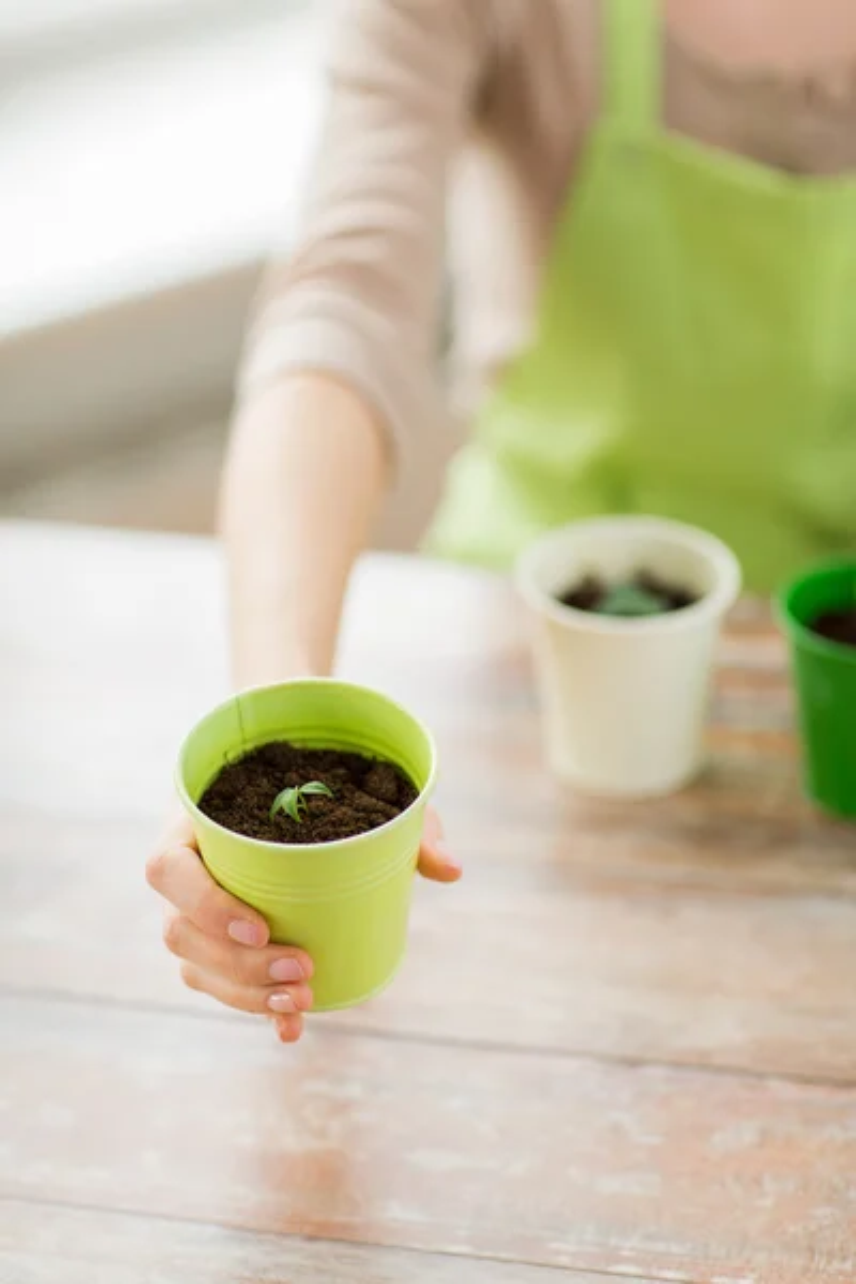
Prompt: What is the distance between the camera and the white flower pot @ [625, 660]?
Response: ~4.0 ft

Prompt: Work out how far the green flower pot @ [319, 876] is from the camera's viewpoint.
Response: ~3.1 ft

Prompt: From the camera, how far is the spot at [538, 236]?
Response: ~5.1 ft

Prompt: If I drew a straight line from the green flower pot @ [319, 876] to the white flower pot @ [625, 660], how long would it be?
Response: ~1.0 ft

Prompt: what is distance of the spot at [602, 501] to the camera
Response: ~5.1 ft

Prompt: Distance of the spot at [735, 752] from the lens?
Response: ~4.2 ft

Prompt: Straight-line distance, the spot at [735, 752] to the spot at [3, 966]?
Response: ~1.3 ft

